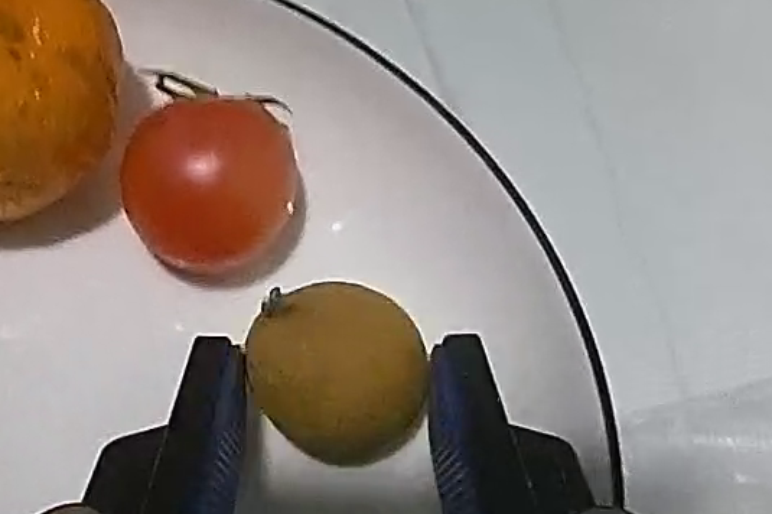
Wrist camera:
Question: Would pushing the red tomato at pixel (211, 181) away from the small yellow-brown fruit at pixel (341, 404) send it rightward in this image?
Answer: No

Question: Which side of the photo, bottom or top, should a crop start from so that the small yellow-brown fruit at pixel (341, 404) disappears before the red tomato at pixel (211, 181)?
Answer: Bottom

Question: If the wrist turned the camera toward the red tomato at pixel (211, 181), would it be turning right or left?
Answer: Left

